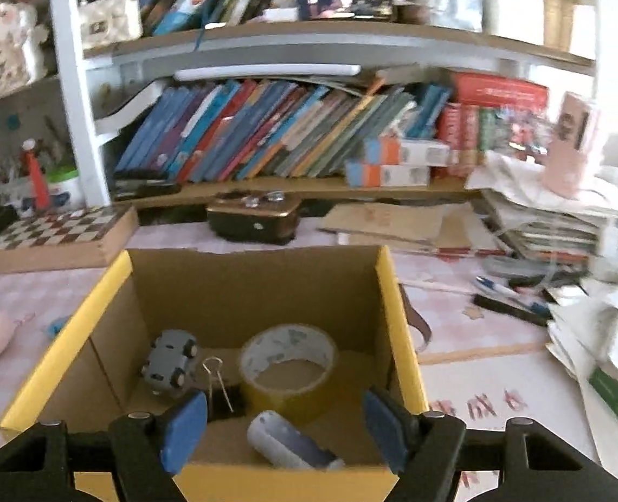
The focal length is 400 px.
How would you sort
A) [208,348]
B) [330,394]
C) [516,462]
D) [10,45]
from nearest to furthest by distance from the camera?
1. [516,462]
2. [330,394]
3. [208,348]
4. [10,45]

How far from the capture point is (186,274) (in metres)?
0.35

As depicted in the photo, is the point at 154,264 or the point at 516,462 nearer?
the point at 516,462

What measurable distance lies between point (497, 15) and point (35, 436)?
0.74 m

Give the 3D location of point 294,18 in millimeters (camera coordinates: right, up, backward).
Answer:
(-19, 378, -579)

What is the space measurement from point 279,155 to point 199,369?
0.48 metres

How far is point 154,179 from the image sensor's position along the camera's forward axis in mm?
707

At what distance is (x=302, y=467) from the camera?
246 mm

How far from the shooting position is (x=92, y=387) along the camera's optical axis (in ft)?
0.88

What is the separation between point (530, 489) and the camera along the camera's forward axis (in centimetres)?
5.3

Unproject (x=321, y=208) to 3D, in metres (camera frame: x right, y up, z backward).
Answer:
(0.022, 0.075, -0.713)

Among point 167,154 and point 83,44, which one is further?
point 167,154

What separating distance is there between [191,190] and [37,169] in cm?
31.9

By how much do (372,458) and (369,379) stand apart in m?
0.09

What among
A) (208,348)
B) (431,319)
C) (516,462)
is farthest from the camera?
(431,319)

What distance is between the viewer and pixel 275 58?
71.8 centimetres

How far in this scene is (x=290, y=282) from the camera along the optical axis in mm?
356

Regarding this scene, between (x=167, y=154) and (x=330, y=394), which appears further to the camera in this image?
(x=167, y=154)

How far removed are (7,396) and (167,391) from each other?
0.20m

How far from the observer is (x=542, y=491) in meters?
0.05

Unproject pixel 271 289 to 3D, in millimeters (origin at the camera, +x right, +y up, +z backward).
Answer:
(-33, -34, -360)

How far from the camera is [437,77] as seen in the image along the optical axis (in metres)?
0.74

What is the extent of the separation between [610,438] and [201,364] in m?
0.40
